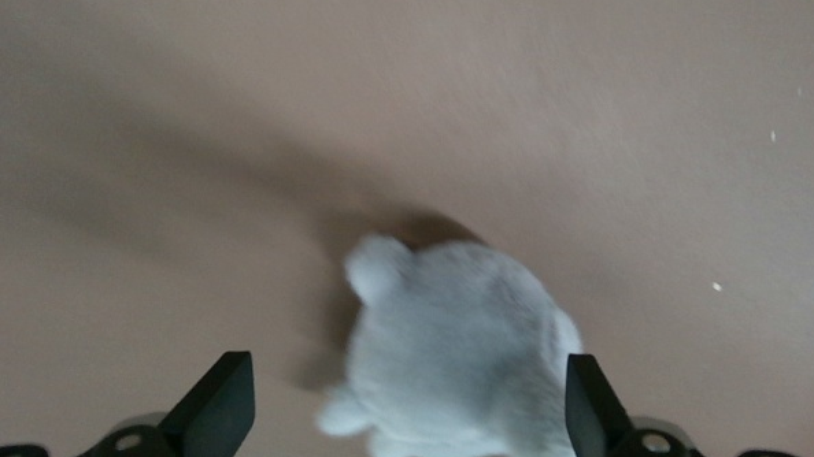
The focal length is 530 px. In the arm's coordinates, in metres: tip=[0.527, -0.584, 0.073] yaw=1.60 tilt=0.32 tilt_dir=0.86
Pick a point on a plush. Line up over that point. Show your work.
Plush: at (461, 364)
Spot straight below the gripper: (392, 325)
Offset right in the picture ≈ 0.023 m
Offset up in the picture ≈ -0.012 m
Picture right, in the arm's axes = (cos(yaw), sin(yaw)) = (cos(1.60), sin(1.60)) = (-0.029, 1.000)
Picture up, in the arm's axes = (-sin(yaw), cos(yaw)) = (-1.000, -0.029)
Move = offset right × picture right + offset up × picture up = 0.023 × (-0.029, 1.000) + (-0.012) × (-1.000, -0.029) = (0.011, 0.023) m
Goal = tip + move = (0.527, -0.584) + (0.011, 0.023) = (0.538, -0.561) m
Distance to move = √(0.011² + 0.023²) = 0.025 m
Lined up before the move (within 0.02 m)? 0.025 ≥ 0.02, so no
